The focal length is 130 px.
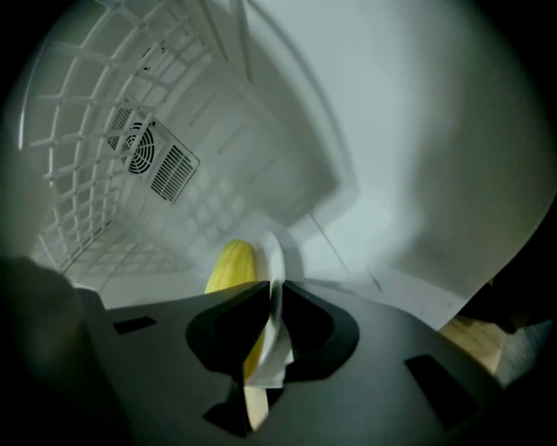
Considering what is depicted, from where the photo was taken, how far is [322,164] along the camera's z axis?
15.5 centimetres

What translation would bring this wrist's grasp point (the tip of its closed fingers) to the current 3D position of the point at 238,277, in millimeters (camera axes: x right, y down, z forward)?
(-33, 4, 17)

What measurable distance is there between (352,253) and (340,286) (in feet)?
0.095

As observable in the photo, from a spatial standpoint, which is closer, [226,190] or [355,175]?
[355,175]

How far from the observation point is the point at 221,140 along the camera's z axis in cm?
15.7

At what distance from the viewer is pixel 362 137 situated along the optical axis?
6.3 cm

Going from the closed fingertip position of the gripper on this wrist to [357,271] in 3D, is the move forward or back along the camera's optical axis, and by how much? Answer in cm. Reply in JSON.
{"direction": "back", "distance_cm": 1.8}

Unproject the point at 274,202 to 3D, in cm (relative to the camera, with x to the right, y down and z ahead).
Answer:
(-0.7, -3.0, 21.1)

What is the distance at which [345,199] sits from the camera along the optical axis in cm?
13.7

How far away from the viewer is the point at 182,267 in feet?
0.859

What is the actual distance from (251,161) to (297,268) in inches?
6.01

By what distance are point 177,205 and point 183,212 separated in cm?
1.7

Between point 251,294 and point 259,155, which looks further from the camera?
point 259,155

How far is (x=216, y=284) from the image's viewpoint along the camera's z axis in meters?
0.123

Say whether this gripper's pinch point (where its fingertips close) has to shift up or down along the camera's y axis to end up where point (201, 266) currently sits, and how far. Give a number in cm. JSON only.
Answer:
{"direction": "down", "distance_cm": 5.0}

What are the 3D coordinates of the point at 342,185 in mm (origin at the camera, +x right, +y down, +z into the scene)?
(75, -41, 144)

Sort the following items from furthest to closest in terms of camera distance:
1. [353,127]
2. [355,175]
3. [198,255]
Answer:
1. [198,255]
2. [355,175]
3. [353,127]

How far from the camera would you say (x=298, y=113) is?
0.343 feet

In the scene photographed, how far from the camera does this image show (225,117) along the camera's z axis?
14.1cm

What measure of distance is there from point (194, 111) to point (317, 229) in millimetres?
224

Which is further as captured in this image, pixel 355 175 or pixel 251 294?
pixel 355 175

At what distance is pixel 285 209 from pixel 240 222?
81 millimetres

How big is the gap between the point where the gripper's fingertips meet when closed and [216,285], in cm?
6.2

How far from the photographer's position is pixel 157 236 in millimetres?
219

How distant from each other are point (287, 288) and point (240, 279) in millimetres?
55

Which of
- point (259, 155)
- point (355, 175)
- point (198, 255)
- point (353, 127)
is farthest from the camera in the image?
point (198, 255)

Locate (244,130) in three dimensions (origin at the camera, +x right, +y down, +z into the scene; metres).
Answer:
(-0.045, -0.121, 0.153)
